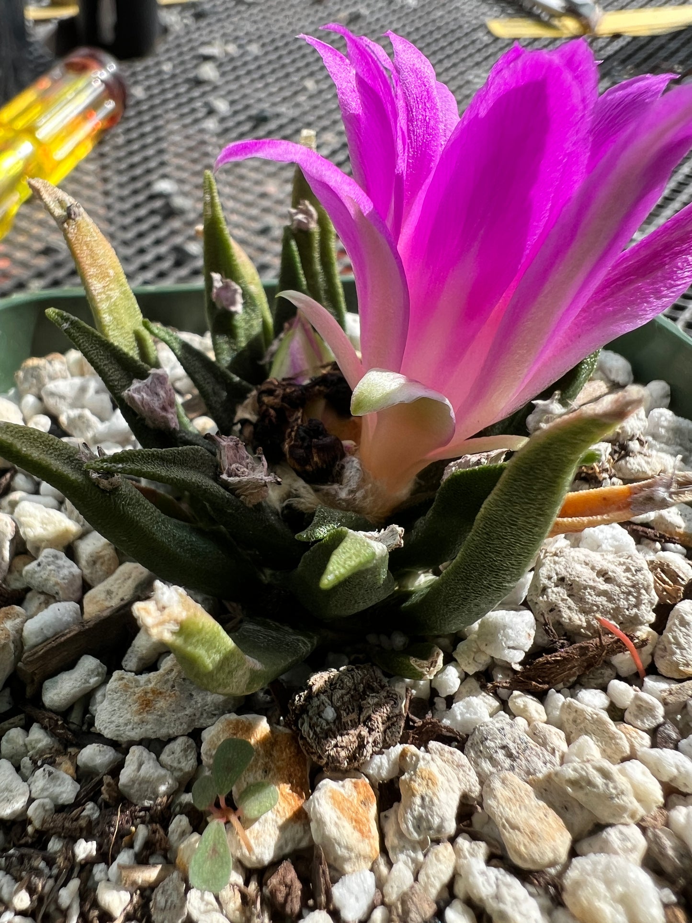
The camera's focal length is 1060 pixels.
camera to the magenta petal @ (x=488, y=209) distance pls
I'd say 6.8 cm.
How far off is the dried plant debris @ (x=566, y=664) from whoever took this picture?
The dried plant debris @ (x=566, y=664) sits about 8.4 cm away.
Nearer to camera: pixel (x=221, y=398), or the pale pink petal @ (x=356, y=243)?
the pale pink petal @ (x=356, y=243)
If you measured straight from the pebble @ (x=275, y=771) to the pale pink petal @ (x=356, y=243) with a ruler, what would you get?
Estimated: 3.8 cm.
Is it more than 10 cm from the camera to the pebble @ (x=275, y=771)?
no
